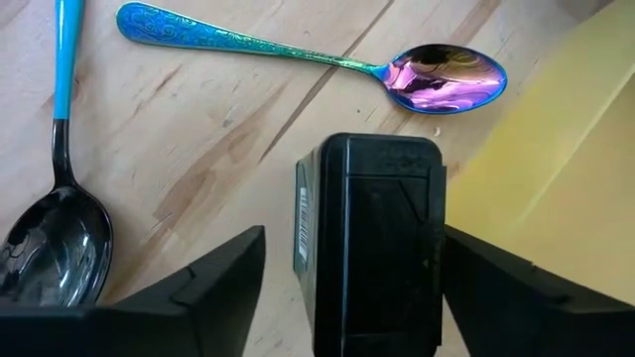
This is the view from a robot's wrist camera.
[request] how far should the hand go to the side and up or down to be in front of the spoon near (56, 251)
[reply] left: 11.2 centimeters, then down: 1.2 centimeters
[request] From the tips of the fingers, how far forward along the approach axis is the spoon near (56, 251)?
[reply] around 0.9 centimeters
